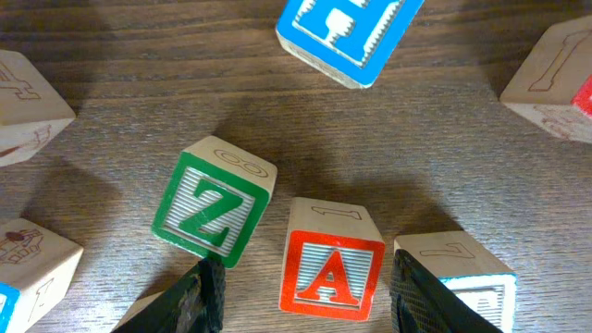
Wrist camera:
### Should a gripper that must stay clear of the block at <334, 252> avoid moving left from the cube at <218, 192>, as seen by the camera?
no

### In a mirror-image copy of the picture, is the block at <334, 252> farther left than the cube at <218, 192>?
yes

### If the photo is rotated 90 degrees clockwise, which ends up farther left: the block at <334, 252> or the cube at <218, 192>?
the block

